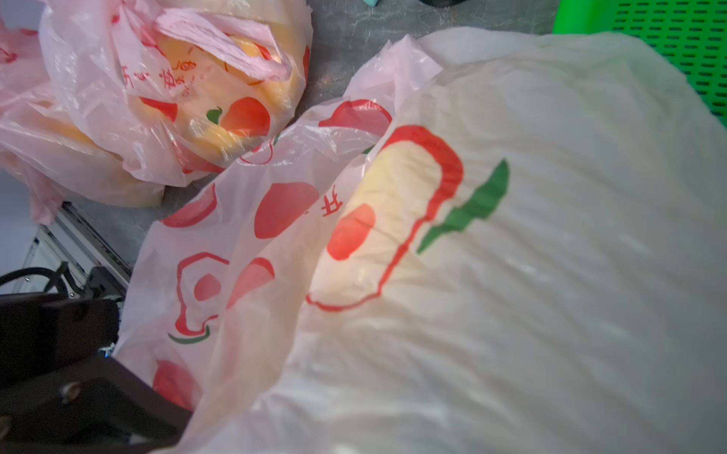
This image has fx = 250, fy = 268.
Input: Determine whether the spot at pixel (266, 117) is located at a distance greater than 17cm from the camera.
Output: Yes.
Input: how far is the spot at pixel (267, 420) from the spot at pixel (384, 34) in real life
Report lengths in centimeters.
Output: 33.0cm.
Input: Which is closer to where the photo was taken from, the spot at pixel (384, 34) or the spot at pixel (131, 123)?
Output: The spot at pixel (131, 123).
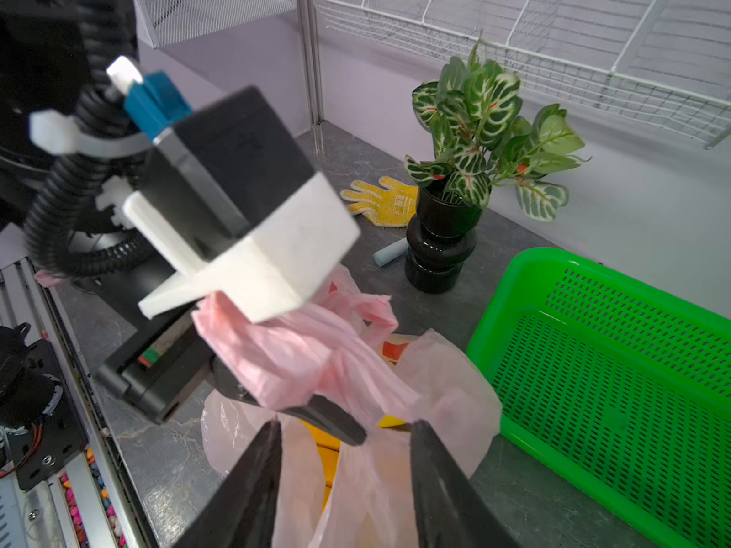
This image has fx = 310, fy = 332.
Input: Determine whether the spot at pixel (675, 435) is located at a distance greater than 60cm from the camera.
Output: No.
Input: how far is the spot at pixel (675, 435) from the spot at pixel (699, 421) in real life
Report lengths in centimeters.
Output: 4.2cm.
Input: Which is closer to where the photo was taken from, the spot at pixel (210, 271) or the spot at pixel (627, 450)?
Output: The spot at pixel (210, 271).
